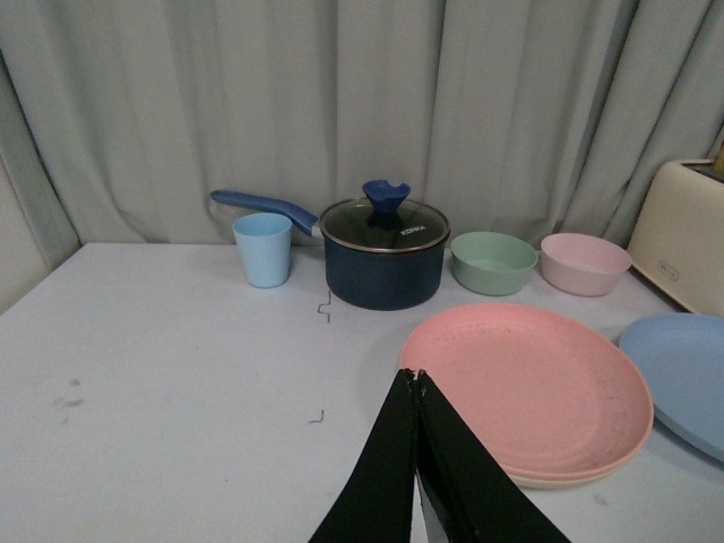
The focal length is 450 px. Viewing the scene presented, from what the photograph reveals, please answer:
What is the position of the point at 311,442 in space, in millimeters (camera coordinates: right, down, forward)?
(-44, 144, 395)

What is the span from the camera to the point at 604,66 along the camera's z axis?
56.7cm

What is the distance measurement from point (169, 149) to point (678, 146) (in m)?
0.694

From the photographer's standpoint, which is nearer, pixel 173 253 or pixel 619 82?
pixel 619 82

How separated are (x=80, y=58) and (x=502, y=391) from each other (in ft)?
2.038

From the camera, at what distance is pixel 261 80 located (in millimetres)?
559

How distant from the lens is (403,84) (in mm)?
564

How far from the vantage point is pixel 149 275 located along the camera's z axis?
2.095 feet

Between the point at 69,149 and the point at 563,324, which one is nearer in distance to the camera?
the point at 563,324

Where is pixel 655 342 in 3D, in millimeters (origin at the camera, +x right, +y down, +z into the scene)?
(340, 74, 517)

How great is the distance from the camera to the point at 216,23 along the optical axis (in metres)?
0.523

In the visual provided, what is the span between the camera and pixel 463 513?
0.063 meters

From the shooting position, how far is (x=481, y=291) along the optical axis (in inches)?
23.91

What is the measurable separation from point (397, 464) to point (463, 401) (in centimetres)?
38.0

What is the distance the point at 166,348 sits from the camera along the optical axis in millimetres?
505

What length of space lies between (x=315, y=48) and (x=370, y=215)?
0.699 ft

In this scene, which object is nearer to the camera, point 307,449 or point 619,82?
point 307,449

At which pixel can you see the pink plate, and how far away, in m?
(526, 386), 0.447 m
